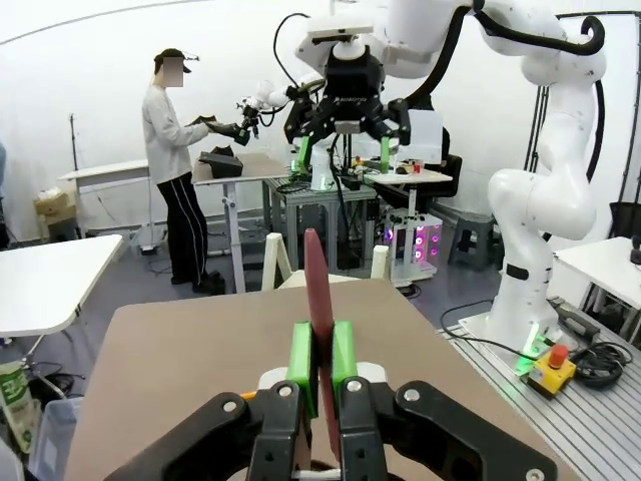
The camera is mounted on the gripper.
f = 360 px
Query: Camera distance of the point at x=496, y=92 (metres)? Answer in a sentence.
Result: Measured from the camera, the point at x=496, y=92 is 2.968 metres away.
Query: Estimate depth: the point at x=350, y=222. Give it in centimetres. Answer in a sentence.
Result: The distance from the camera to the point at x=350, y=222 is 294.2 centimetres.
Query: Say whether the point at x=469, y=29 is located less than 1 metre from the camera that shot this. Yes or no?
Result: no
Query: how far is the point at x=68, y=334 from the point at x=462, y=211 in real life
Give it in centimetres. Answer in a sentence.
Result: distance from the point at x=462, y=211 to the point at x=68, y=334 is roughly 361.9 centimetres
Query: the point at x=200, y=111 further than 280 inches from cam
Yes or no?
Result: no
